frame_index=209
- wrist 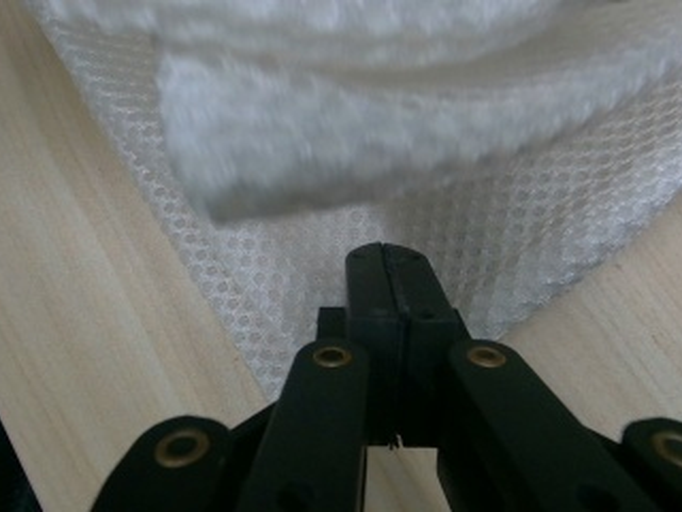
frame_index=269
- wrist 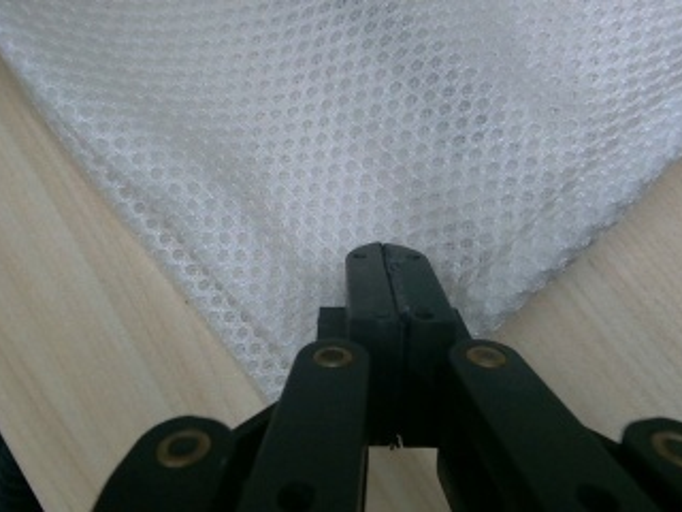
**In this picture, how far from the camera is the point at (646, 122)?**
It's 0.094 meters away.

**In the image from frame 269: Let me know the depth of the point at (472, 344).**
Looks like 0.068 meters.

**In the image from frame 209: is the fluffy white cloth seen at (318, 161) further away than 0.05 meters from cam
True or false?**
true

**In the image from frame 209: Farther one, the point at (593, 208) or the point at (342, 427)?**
The point at (593, 208) is further away.

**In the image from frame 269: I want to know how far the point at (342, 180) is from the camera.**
About 0.101 meters.

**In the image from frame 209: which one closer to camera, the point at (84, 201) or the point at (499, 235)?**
The point at (499, 235) is nearer the lens.

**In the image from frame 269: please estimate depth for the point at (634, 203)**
Close to 0.097 meters.

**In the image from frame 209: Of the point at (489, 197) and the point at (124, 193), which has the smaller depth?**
The point at (489, 197), by the look of it.

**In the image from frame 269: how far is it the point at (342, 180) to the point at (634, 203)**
Straight line: 0.062 meters.

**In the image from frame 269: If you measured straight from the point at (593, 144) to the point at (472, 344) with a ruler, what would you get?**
Roughly 0.057 meters.

